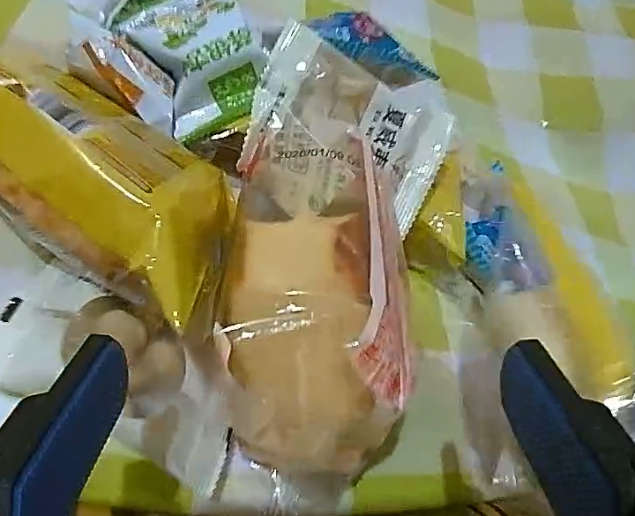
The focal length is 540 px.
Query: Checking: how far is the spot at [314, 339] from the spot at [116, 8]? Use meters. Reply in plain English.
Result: The distance is about 0.201 m.
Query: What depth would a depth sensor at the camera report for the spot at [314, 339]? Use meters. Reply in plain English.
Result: I'd say 0.151 m.
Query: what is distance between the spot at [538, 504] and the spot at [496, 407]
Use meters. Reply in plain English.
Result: About 0.050 m.
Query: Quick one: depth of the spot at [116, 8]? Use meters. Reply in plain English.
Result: Looks like 0.241 m.
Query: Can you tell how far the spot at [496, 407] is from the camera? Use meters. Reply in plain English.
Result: It's roughly 0.231 m from the lens.
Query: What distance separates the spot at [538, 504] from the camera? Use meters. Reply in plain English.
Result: Roughly 0.208 m from the viewpoint.
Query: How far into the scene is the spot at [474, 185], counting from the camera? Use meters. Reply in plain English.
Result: Roughly 0.281 m.
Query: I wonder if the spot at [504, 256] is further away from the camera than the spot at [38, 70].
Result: Yes.
